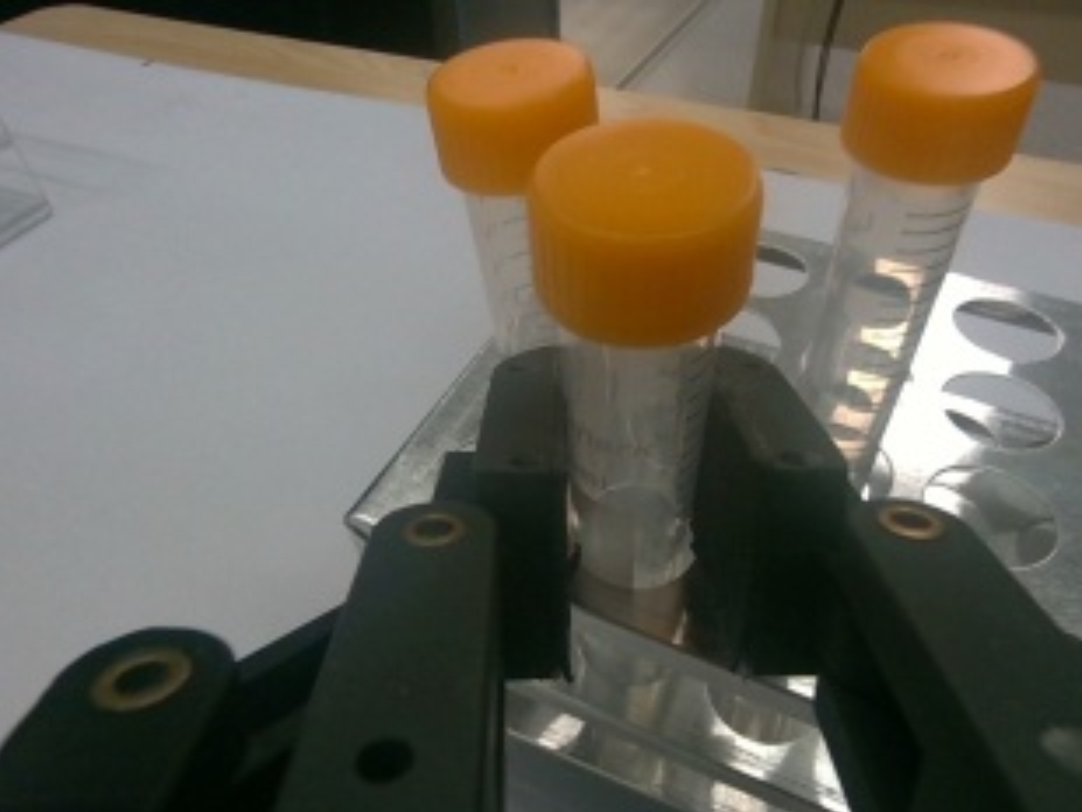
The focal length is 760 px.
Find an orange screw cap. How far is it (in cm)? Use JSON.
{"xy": [509, 96], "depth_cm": 8.7}
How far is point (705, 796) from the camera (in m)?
0.14
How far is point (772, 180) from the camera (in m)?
0.32
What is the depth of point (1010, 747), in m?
0.05
